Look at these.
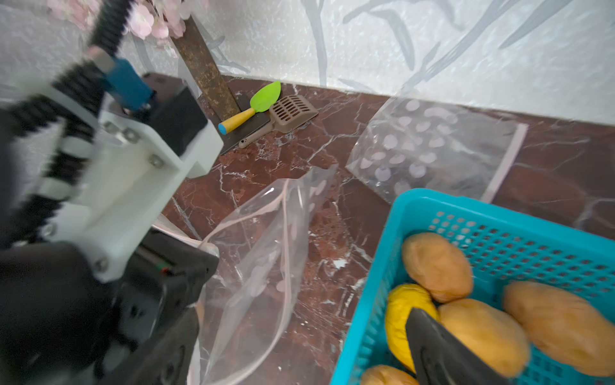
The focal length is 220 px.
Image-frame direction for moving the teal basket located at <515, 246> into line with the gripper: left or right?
left
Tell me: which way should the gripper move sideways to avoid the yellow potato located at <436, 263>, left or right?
left
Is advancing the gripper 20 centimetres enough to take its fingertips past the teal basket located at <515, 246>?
yes
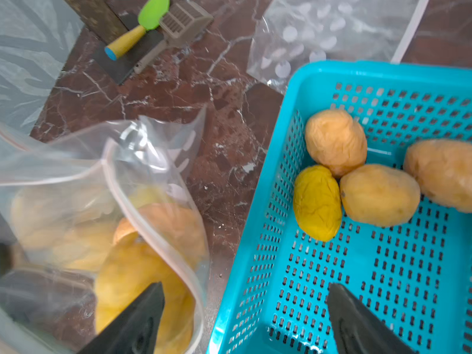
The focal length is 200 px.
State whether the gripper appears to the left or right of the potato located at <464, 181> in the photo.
left
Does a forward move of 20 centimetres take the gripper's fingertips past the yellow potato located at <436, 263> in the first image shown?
yes
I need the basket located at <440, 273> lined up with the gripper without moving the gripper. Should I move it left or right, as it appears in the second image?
left
